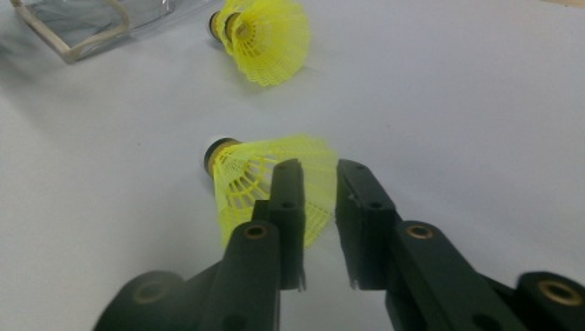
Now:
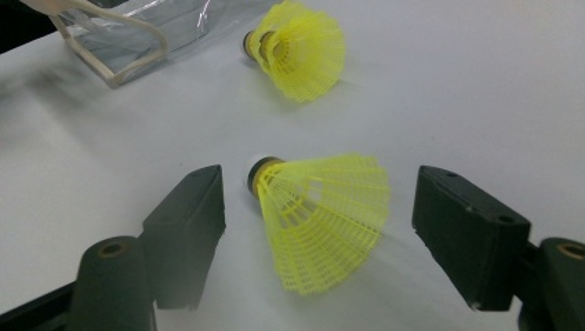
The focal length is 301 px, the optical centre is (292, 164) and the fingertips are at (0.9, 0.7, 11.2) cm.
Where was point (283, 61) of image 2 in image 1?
[249, 44]
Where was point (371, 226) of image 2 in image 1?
[323, 207]
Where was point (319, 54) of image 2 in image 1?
[284, 39]
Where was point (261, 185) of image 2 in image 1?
[216, 165]
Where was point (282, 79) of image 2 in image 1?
[246, 62]
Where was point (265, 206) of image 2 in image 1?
[217, 186]
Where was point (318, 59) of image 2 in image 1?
[283, 44]
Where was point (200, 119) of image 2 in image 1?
[161, 99]
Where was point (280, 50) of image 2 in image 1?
[246, 33]
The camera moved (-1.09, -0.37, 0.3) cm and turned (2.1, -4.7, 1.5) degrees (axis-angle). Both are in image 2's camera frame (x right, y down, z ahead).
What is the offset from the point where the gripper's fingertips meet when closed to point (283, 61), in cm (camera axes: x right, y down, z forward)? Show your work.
In image 1: (249, 44)
Lens distortion: small
With the camera's turn undone = (249, 44) rotated by (-2.1, 4.7, -1.5) degrees = (271, 58)
Disparity in x = 271 - 283 = -12 px
Pixels from centre = 271 - 292 = -21 px
Depth = (focal length · move right - pixels from centre · move ahead) / disparity = (301 · (-1.09) - (-21) · 0.3) / (-12) = (-328.09 - (-6.3)) / (-12) = -321.79 / (-12) = 26.8 cm
Right of the camera = (x - centre x) · depth / focal length = (283 - 292) · 26.8 / 301 = -0.8 cm
Down from the camera = (y - centre y) · depth / focal length = (61 - 164) · 26.8 / 301 = -9.2 cm
Offset = (right, down, depth) - fingertips = (-0.8, -9.2, 26.8) - (0.9, 0.7, 11.2) = (-1.7, -9.9, 15.6) cm
Would closing now pinch that exact spot? no
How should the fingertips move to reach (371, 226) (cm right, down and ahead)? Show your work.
In image 1: (323, 207)
Lens distortion: small
With the camera's turn undone = (323, 207) rotated by (-2.1, 4.7, -1.5) degrees = (350, 218)
Disparity in x = 350 - 371 = -21 px
Pixels from centre = 350 - 292 = 58 px
Depth = (focal length · move right - pixels from centre · move ahead) / disparity = (301 · (-1.09) - 58 · 0.3) / (-21) = (-328.09 - 17.4) / (-21) = -345.49 / (-21) = 16.5 cm
Right of the camera = (x - centre x) · depth / focal length = (371 - 292) · 16.5 / 301 = 4.3 cm
Down from the camera = (y - centre y) · depth / focal length = (226 - 164) · 16.5 / 301 = 3.4 cm
Offset = (right, down, depth) - fingertips = (4.3, 3.4, 16.5) - (0.9, 0.7, 11.2) = (3.4, 2.7, 5.3) cm
Would closing now pinch that exact spot? no
